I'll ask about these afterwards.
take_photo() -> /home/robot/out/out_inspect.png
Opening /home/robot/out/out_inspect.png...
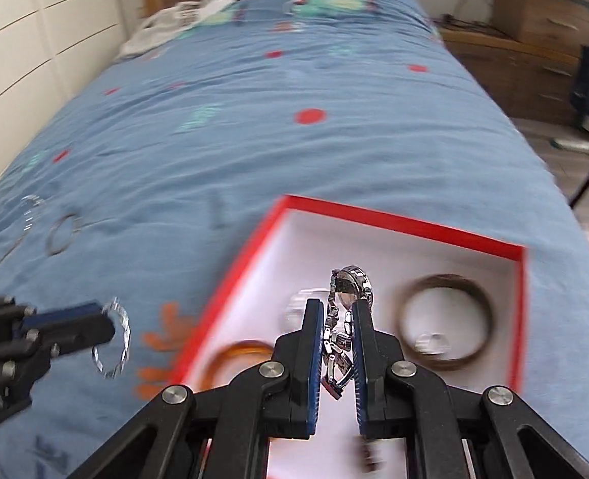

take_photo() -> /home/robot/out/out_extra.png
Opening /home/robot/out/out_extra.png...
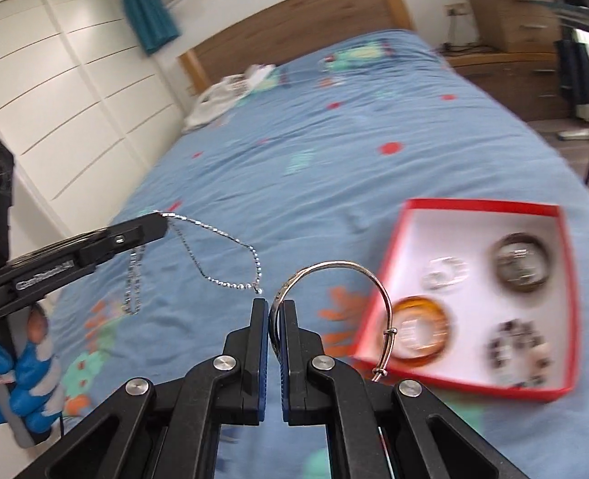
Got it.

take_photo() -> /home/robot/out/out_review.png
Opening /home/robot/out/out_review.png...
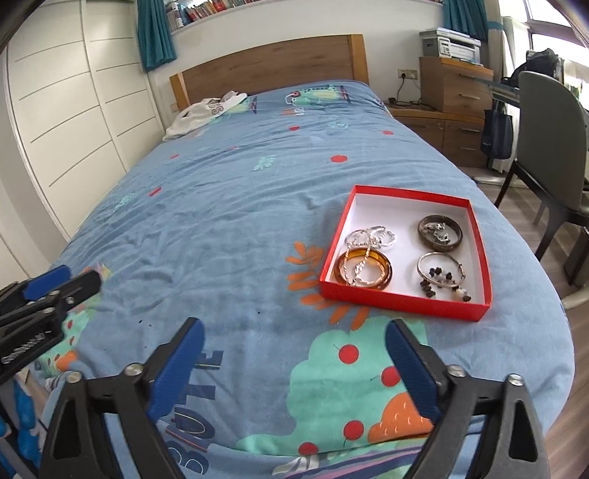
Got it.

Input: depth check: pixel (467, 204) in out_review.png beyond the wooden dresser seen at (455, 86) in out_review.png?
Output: No
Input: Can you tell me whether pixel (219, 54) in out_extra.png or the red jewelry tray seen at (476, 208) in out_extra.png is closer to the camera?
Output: It looks like the red jewelry tray seen at (476, 208) in out_extra.png is nearer.
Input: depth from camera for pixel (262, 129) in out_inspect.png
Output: 428 mm from the camera.
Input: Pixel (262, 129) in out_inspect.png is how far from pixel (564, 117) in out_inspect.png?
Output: Around 1701 mm.
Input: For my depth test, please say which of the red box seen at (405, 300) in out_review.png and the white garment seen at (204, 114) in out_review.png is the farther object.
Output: The farther one is the white garment.
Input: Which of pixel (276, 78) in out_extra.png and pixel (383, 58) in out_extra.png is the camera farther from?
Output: I'd go with pixel (276, 78) in out_extra.png.
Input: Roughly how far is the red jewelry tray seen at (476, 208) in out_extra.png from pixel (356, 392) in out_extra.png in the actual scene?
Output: Somewhere around 302 mm.
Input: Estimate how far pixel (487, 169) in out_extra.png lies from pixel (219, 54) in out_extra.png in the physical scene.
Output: Looks like 1865 mm.
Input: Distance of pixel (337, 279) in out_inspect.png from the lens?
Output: About 143 mm.
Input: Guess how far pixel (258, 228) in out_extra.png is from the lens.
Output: Its depth is about 467 mm.
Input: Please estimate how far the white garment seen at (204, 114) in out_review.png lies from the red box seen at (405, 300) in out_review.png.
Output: About 1584 mm, straight-line.
